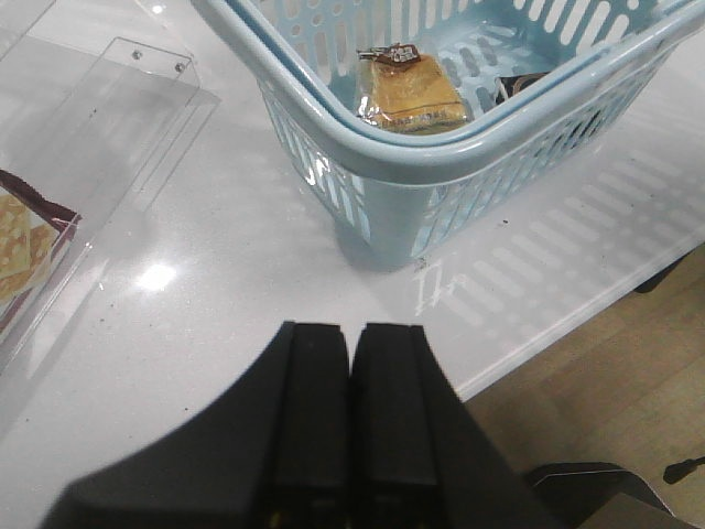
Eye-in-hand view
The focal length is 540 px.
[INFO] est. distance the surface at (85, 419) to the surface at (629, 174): 45 cm
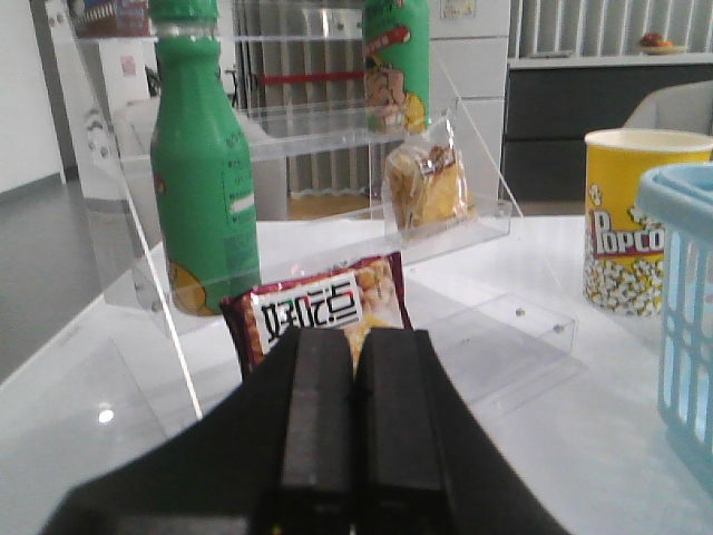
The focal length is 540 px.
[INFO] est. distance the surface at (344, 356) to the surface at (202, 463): 4 cm
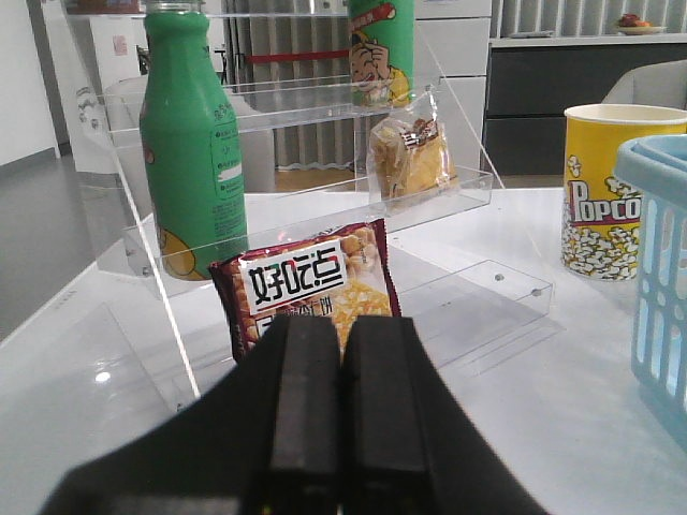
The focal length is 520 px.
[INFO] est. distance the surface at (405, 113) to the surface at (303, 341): 45 cm
